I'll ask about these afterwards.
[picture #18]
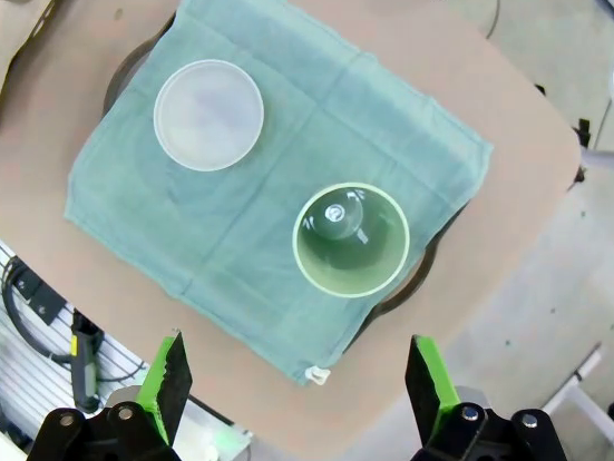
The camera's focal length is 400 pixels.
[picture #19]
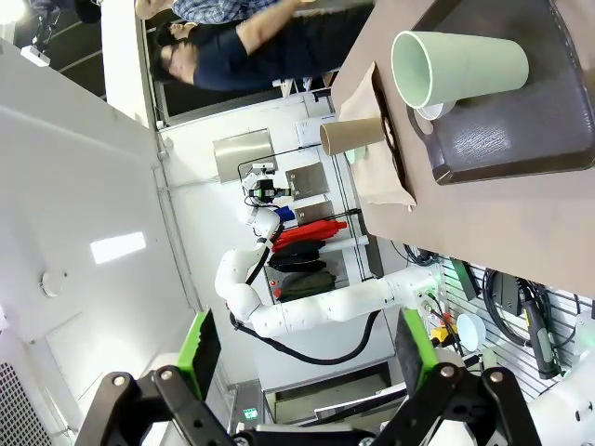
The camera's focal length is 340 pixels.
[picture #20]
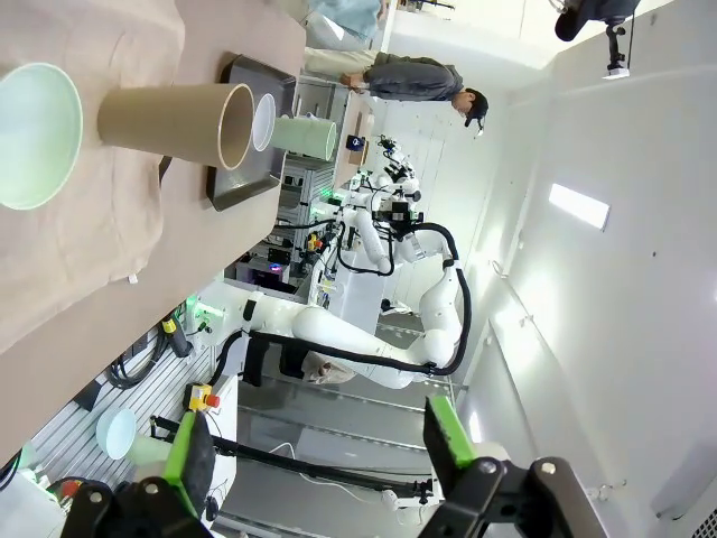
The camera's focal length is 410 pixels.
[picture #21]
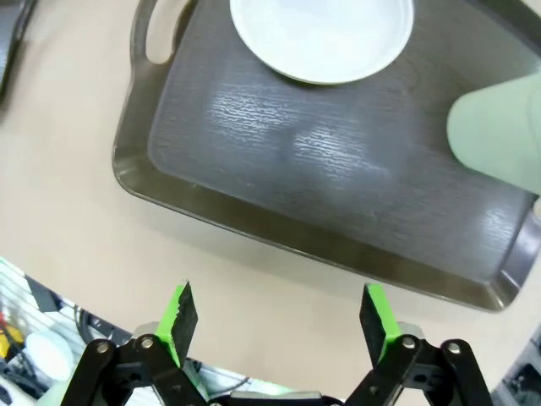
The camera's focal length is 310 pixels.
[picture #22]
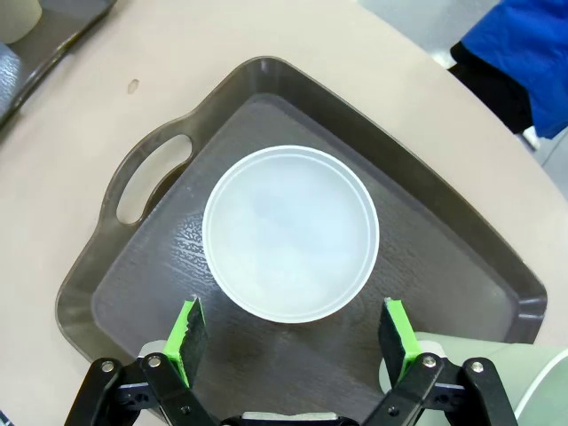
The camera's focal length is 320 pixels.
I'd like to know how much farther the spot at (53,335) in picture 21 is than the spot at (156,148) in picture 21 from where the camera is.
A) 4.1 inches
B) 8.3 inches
B)
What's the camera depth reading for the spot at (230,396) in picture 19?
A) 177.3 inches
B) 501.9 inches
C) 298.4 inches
A)
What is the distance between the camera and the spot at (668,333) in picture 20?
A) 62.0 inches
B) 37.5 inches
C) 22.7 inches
A)
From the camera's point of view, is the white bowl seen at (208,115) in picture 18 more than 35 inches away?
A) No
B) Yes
A)
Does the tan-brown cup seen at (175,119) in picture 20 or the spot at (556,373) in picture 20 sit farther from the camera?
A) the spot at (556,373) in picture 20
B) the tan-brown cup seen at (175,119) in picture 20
A)
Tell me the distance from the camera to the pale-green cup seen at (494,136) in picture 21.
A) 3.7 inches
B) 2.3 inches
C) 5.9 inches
C)
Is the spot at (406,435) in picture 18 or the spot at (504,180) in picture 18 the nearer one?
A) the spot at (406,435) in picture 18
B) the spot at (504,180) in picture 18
B)
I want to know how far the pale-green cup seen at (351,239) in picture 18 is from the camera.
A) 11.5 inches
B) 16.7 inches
B)
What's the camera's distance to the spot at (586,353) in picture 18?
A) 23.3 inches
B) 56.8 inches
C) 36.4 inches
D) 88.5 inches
B)
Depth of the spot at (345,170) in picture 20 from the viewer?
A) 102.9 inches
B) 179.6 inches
A)
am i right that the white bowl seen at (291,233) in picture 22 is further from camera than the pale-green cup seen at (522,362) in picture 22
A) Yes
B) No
A)
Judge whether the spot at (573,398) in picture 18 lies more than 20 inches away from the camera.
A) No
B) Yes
B)
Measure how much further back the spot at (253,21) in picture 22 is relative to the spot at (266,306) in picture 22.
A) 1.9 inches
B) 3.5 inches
B)
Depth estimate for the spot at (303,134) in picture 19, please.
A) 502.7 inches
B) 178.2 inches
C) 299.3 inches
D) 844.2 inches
B)
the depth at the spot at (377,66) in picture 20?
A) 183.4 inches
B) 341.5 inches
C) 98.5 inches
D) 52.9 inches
C)
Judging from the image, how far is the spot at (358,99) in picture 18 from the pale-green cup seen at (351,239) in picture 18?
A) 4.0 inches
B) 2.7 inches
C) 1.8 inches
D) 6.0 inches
D)
